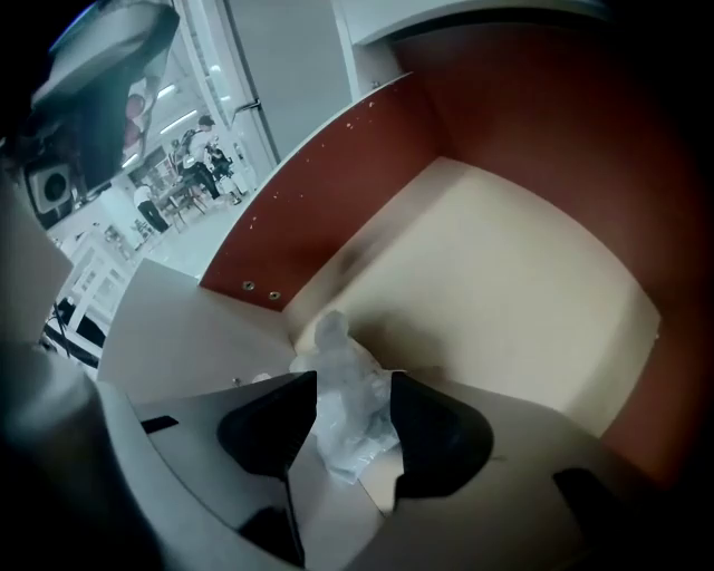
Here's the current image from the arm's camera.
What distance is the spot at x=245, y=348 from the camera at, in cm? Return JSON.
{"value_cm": 12.5}
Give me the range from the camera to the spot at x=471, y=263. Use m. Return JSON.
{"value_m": 0.117}
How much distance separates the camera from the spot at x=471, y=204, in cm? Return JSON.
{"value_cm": 12.7}
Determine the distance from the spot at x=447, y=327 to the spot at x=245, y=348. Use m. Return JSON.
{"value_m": 0.164}
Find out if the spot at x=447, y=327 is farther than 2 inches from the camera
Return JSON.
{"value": true}
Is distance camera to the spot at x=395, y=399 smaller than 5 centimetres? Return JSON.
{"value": false}
